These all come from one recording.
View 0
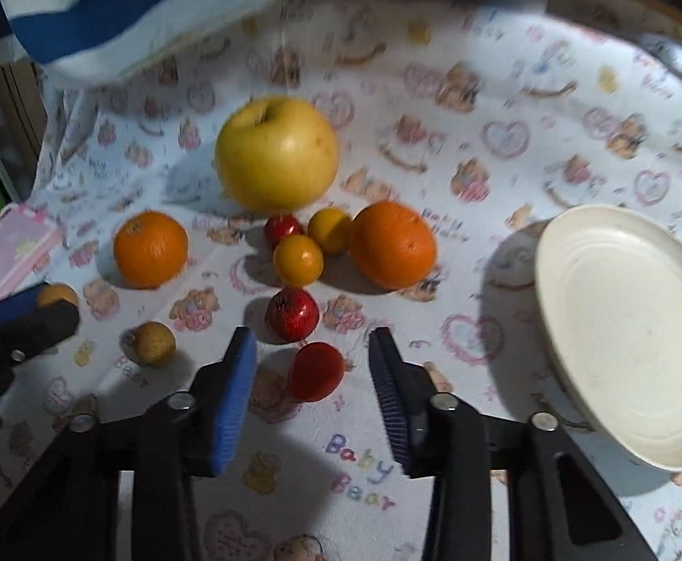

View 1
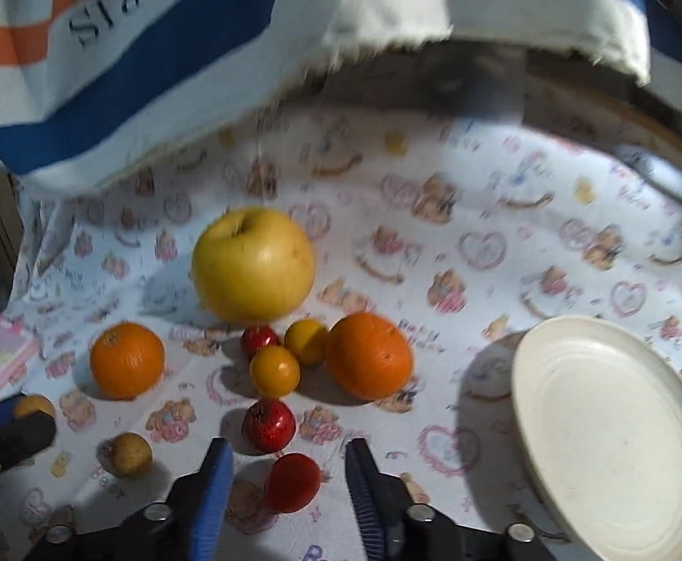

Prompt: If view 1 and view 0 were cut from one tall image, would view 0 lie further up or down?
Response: down

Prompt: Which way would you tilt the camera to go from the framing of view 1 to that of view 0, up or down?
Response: down

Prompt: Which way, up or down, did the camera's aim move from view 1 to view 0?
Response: down

